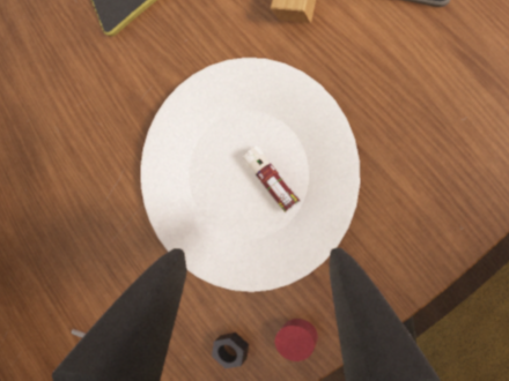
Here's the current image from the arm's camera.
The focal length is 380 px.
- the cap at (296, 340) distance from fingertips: 130 mm
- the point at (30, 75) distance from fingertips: 367 mm
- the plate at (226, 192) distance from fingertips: 130 mm
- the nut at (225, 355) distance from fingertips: 170 mm
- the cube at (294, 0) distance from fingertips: 184 mm
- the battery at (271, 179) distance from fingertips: 105 mm
